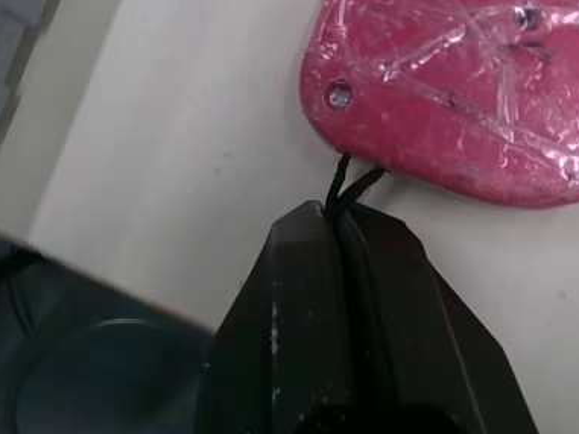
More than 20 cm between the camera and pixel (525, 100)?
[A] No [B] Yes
A
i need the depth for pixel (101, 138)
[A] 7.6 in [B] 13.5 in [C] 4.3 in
C
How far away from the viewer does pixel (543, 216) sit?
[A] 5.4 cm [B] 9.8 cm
B
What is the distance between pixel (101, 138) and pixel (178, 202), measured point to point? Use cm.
1.9 cm.
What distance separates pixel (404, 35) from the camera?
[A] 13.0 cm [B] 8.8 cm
B
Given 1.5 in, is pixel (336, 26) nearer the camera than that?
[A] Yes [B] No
B
